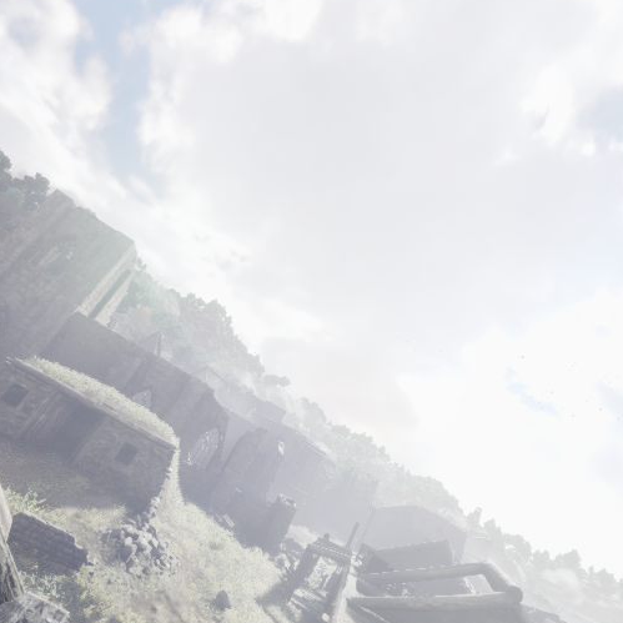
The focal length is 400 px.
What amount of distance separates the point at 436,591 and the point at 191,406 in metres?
19.1

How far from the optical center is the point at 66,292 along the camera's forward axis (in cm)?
2628

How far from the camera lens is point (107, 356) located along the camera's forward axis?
26.7 meters

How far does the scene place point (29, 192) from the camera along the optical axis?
67140 mm

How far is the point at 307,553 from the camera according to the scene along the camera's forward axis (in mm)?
21910

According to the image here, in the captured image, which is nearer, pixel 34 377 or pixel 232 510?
pixel 34 377

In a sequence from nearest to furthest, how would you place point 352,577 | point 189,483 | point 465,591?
point 352,577, point 465,591, point 189,483

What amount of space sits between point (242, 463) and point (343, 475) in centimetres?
4478

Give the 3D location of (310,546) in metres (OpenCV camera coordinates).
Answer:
(-0.06, 12.66, 21.85)

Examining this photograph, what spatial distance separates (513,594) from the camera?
12.3m

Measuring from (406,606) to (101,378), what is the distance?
72.4 ft

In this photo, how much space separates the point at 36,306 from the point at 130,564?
733 inches

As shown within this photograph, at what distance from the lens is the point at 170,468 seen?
19224 mm

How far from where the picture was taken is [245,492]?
109 ft

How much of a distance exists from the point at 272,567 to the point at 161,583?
12.5 m

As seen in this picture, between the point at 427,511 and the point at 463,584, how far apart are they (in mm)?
38525

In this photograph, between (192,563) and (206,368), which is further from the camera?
(206,368)

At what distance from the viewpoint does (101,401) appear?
63.6 feet

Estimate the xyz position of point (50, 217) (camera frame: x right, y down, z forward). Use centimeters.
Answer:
(-1743, -626, 2674)

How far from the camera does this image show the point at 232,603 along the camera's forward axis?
51.4 ft

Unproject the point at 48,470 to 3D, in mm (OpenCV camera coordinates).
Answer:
(-10898, 6558, 16810)

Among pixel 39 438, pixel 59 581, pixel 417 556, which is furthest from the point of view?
pixel 417 556

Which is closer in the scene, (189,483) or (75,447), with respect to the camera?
(75,447)
